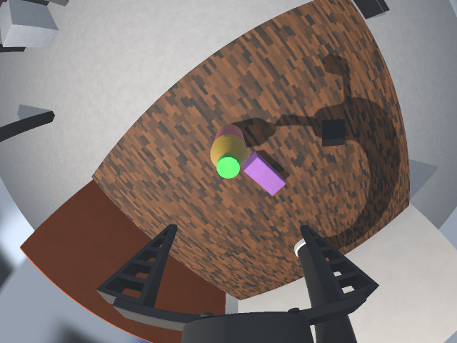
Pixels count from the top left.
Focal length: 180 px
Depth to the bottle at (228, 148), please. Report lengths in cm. It's about 24.8 cm away.
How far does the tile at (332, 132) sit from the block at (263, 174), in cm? I'd say 20.0 cm.
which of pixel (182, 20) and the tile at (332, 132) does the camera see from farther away The more distant is pixel (182, 20).
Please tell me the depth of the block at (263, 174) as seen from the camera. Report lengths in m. Around 0.374 m.
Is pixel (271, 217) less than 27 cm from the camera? no
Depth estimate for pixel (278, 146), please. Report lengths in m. That's 0.391 m.
